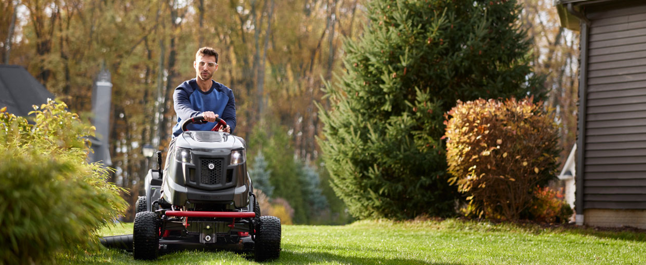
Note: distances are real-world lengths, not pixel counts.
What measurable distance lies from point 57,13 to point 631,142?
2655 centimetres

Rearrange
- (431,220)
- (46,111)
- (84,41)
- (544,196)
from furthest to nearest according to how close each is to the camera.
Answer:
(84,41) > (544,196) > (431,220) > (46,111)

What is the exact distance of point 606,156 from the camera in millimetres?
11902

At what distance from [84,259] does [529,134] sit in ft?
25.1

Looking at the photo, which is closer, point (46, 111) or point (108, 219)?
point (108, 219)

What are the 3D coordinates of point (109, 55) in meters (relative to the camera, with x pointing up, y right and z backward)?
(3.57, -9.88, -30.38)

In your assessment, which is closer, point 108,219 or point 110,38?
point 108,219

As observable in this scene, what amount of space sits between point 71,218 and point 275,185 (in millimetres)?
27319

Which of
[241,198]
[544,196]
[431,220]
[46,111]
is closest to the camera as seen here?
[241,198]

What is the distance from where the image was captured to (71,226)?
3585mm

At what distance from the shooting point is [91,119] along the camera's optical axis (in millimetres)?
24414

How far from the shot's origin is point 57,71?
29.8m

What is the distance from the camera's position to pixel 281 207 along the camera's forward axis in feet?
84.9

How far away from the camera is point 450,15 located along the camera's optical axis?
1271 centimetres

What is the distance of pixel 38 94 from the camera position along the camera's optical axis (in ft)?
76.0

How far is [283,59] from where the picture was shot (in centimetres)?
3813

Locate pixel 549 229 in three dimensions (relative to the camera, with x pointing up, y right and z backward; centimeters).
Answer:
(-159, 371, -1059)

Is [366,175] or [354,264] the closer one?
[354,264]

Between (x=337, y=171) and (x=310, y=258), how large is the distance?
24.7 ft

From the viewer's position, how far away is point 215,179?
5.35 m

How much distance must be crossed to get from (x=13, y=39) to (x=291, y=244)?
27.1 meters

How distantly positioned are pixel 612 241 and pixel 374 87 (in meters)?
5.58

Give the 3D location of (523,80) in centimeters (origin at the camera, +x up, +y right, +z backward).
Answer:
(104, 402, -1297)
